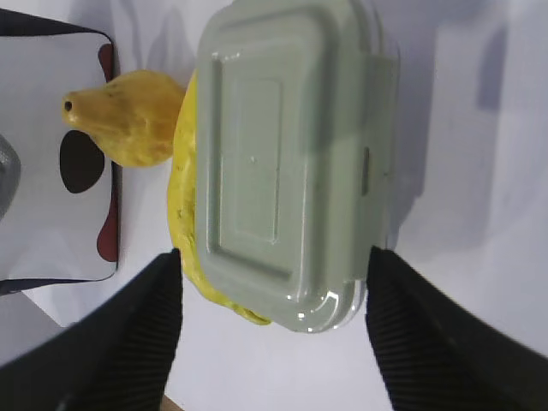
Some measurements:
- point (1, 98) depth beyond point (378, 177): 16.0 cm.
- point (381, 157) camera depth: 16.0 cm.
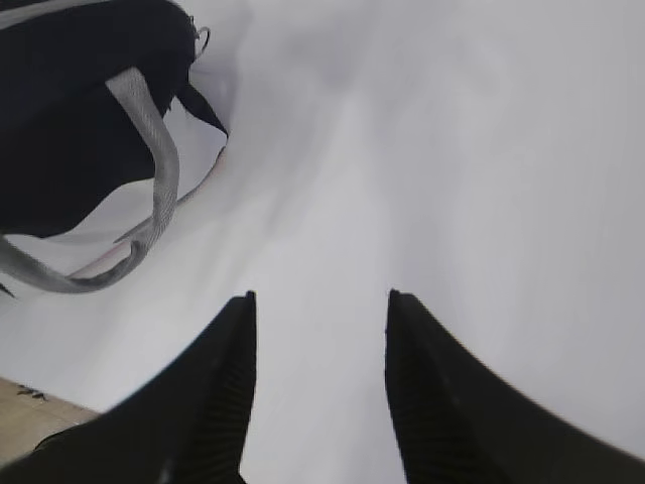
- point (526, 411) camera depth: 7.2 cm.
